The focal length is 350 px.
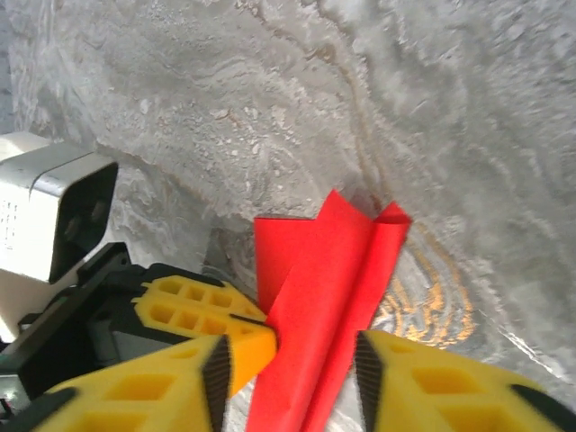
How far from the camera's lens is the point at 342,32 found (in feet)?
0.444

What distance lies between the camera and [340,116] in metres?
0.140

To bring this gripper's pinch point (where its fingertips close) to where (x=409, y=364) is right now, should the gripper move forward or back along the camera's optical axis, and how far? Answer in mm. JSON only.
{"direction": "back", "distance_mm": 22}

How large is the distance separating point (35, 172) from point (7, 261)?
37 mm

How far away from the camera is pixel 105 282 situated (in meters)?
0.162

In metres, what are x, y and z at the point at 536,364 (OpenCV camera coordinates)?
(0.074, 0.044, 0.104)

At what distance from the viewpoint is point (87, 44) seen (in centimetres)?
29.2

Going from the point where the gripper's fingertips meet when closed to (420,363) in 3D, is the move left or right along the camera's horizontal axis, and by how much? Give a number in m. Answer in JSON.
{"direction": "right", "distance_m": 0.026}

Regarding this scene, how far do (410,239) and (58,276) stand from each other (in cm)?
13.3

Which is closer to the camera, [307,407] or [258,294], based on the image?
[307,407]

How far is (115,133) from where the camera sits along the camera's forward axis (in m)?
0.272

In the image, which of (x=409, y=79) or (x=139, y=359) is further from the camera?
(x=409, y=79)

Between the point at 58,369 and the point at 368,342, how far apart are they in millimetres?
118

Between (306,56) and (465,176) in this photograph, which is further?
(306,56)

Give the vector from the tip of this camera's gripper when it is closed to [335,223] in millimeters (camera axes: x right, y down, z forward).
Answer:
(17, -33, 42)

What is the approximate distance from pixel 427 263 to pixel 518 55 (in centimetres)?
6.9

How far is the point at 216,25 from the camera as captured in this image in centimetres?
18.3

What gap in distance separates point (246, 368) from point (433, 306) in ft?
0.274

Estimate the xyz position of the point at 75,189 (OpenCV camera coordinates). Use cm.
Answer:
(-7.6, -1.0, 12.3)

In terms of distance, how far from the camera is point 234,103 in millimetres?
180

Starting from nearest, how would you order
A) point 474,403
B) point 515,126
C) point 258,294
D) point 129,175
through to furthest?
point 474,403, point 515,126, point 258,294, point 129,175

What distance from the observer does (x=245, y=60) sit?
0.172m

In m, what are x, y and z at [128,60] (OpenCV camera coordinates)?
(-0.115, -0.111, 0.248)

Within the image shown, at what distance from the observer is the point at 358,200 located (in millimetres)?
138

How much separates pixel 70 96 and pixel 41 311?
253 millimetres

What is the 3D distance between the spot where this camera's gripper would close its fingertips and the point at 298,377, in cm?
6.7

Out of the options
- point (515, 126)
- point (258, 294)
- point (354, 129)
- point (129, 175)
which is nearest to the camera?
point (515, 126)
